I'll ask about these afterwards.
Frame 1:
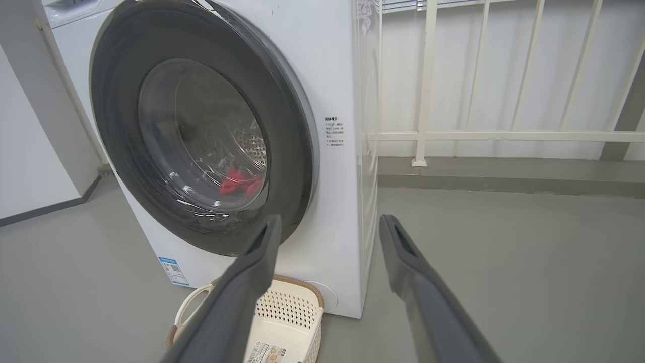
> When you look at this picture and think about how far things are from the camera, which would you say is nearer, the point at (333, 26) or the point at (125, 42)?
That would be the point at (333, 26).
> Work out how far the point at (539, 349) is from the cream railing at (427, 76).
Somewhere around 110.7 cm.
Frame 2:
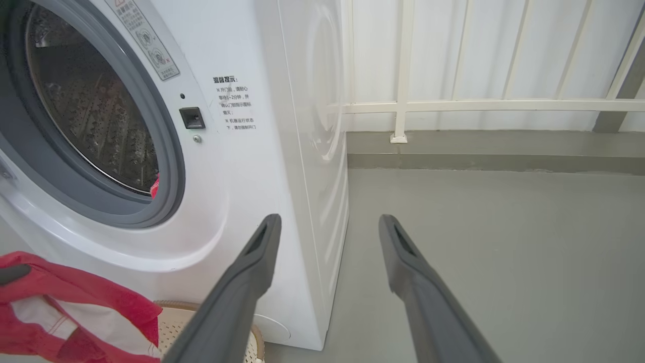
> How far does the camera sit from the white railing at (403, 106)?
Maybe 110.0 cm.
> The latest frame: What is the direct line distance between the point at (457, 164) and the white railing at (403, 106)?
I'd say 34.8 cm.
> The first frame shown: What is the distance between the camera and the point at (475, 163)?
The camera is 129.7 cm from the point at (475, 163).
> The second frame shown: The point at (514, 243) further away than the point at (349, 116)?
no
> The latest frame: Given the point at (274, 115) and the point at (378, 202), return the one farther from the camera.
I'd go with the point at (378, 202).
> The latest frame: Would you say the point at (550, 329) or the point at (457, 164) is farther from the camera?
The point at (457, 164), I'd say.
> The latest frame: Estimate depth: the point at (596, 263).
The camera is 60.8 cm from the point at (596, 263).
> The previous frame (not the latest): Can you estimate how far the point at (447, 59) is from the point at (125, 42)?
Approximately 129.2 cm.
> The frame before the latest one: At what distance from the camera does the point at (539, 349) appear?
53.1 cm or so.
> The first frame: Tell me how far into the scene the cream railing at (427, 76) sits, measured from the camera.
It's roughly 114.3 cm from the lens.
